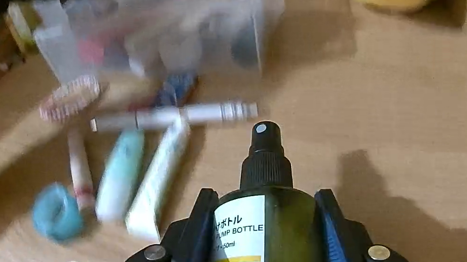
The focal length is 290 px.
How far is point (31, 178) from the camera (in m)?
0.200
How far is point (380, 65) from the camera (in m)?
0.236
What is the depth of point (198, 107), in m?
0.209
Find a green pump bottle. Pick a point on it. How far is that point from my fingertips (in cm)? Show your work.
Where the fingertips would meet: pixel (265, 206), depth ≈ 12.9 cm
Green pump bottle: pixel (269, 261), depth ≈ 8.0 cm
Forward = object depth - fingertip depth = 8.0 - 12.9 = -4.9 cm
Right of the fingertips ≈ 0.1 cm
Down from the fingertips ≈ 0.3 cm
Straight-line distance = √(forward² + right² + down²) = √((-4.9)² + 0.1² + 0.3²) = 4.9 cm
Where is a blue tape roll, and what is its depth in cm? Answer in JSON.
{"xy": [56, 213], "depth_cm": 15.9}
